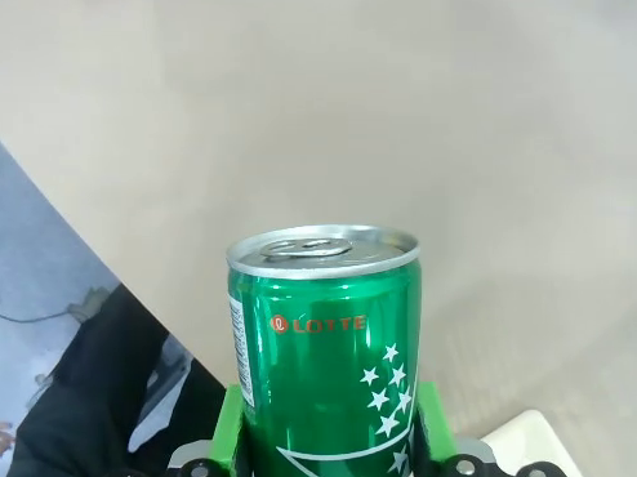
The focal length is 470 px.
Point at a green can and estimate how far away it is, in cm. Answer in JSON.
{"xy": [325, 297], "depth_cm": 10.4}
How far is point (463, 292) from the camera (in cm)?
38.3
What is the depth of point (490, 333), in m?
0.394
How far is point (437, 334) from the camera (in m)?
0.402
